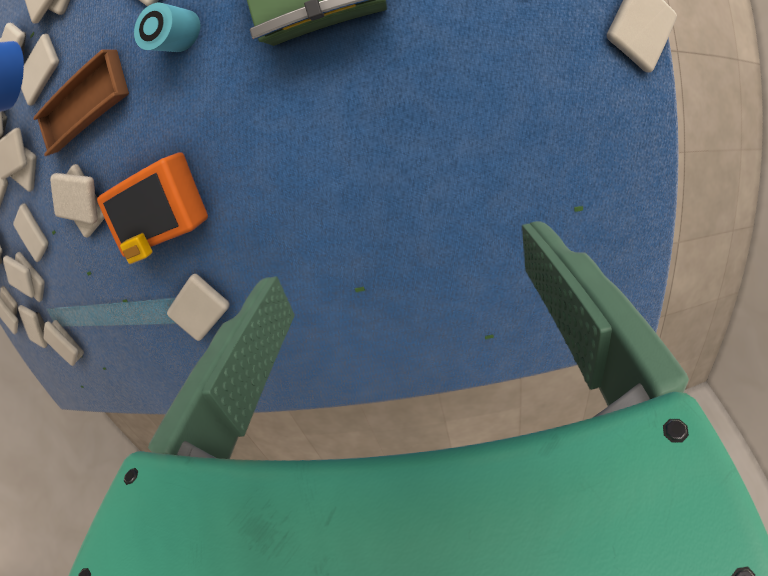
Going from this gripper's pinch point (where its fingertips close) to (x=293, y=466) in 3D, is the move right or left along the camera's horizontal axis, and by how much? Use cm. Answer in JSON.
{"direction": "left", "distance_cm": 2.1}

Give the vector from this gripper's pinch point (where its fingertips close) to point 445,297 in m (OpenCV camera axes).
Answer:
(0.094, 0.022, 0.424)

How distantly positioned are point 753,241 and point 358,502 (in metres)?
2.255

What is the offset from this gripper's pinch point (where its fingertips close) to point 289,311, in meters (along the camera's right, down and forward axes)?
(-0.049, 0.017, 0.008)

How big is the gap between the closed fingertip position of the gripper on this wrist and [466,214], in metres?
0.381

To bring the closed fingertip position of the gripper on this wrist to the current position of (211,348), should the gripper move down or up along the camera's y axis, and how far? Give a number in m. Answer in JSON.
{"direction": "down", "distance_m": 0.027}

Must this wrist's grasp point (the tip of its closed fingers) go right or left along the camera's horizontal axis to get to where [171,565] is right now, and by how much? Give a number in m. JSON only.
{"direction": "left", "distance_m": 0.038}

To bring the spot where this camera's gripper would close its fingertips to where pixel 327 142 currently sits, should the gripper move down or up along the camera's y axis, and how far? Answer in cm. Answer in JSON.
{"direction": "up", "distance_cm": 19.4}

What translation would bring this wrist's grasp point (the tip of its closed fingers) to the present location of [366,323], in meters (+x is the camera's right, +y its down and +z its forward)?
(-0.037, 0.067, 0.459)

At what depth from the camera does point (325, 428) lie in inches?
75.30

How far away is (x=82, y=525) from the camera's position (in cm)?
153.2

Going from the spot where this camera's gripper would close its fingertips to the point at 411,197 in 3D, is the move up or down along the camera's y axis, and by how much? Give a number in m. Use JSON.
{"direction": "up", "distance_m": 0.122}

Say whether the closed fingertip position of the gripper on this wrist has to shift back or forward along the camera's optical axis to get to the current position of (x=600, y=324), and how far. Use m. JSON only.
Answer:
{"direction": "back", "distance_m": 0.072}

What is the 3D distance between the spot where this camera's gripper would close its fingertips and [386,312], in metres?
0.447

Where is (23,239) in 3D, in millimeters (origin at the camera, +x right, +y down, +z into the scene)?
(-875, -118, 525)

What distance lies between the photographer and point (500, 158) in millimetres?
449

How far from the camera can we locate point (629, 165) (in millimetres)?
430

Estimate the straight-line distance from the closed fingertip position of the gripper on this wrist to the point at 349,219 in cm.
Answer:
38.0

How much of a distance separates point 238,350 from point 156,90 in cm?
53.6

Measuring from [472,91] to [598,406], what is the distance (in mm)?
2022
